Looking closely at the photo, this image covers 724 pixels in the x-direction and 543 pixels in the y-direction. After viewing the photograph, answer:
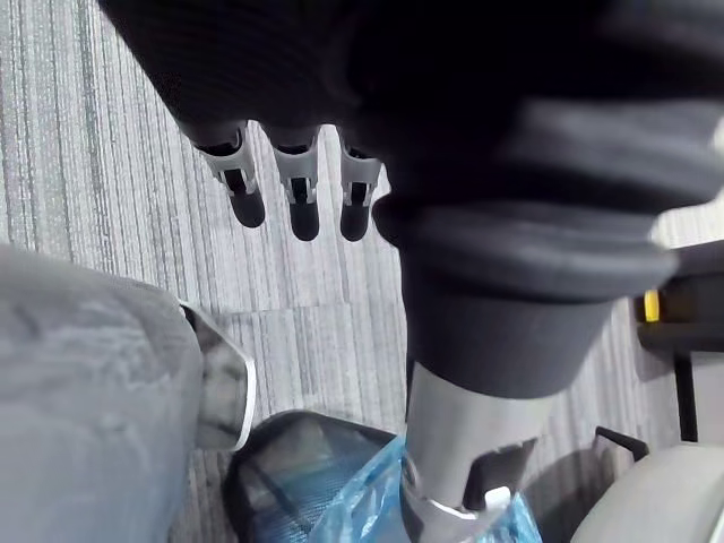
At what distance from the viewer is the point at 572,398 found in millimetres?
763

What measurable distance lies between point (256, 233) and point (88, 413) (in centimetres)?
31.7

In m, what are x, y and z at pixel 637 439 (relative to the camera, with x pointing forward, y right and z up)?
(0.838, 0.645, -0.384)

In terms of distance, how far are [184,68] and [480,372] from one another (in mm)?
81

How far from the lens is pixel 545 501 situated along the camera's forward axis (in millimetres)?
690

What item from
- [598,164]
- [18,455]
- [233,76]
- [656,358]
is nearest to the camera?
[598,164]

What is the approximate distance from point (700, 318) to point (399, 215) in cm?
129.5

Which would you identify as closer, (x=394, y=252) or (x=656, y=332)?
(x=394, y=252)

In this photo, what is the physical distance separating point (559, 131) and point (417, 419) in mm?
70

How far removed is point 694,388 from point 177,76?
1647 mm

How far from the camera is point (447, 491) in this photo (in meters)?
0.089

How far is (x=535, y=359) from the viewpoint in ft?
0.216

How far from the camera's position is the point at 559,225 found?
0.052m

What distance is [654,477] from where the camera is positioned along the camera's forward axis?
1.925 feet

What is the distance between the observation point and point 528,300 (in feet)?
0.191

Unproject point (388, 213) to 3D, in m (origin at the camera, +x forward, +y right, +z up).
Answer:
(0.065, 0.003, 0.013)

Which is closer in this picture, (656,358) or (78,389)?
(78,389)

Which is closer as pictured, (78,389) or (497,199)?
(497,199)

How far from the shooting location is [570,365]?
0.234ft

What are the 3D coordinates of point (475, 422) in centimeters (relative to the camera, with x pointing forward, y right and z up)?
(7.6, 2.3, -3.1)

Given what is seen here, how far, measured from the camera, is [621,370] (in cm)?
88.0

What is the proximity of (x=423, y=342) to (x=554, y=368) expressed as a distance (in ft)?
0.086

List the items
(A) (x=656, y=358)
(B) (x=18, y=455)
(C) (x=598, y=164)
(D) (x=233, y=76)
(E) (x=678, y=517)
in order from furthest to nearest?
(A) (x=656, y=358), (E) (x=678, y=517), (B) (x=18, y=455), (D) (x=233, y=76), (C) (x=598, y=164)
